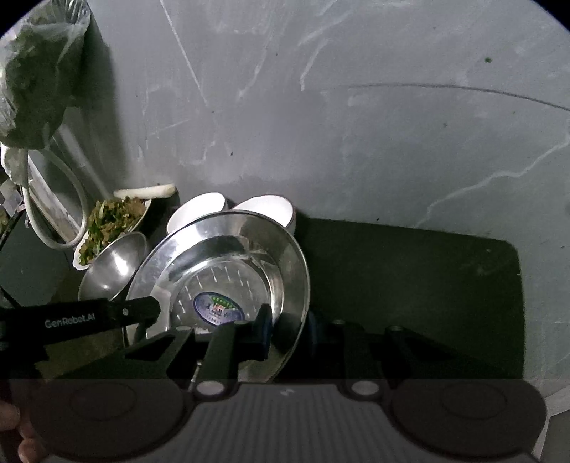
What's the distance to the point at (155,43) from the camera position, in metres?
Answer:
0.190 m
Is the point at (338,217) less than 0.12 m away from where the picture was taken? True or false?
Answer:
false
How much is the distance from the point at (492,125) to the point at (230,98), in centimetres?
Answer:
23.1 cm
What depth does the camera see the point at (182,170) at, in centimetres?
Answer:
34.1 cm
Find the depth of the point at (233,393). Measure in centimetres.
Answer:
5.2 cm
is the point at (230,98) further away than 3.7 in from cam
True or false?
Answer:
true
